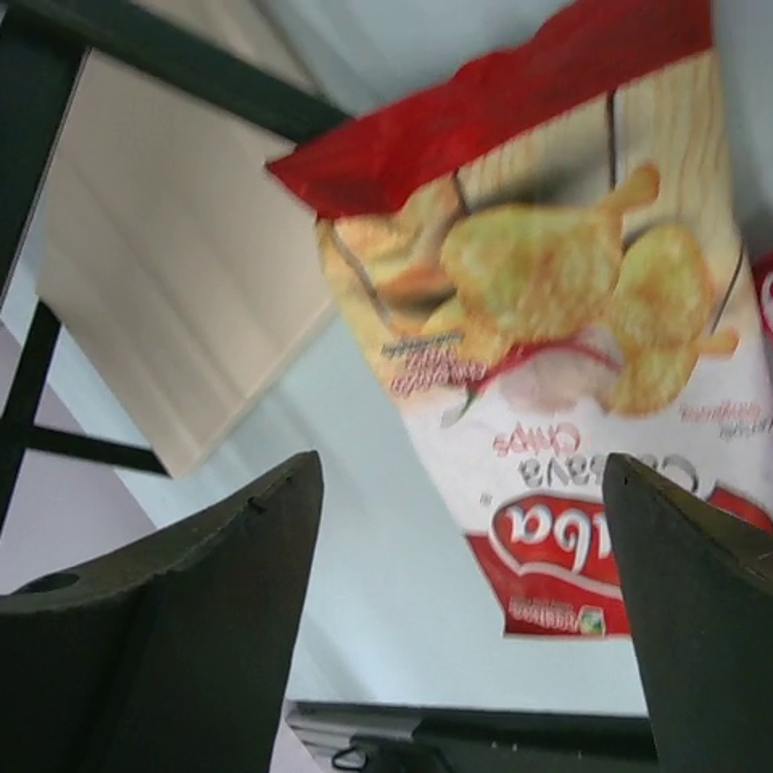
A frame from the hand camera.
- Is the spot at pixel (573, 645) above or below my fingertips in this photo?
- Below
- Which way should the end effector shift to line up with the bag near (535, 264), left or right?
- Right
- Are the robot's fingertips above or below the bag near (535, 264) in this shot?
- Below
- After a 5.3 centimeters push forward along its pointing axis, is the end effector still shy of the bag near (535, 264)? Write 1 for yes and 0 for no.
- 1
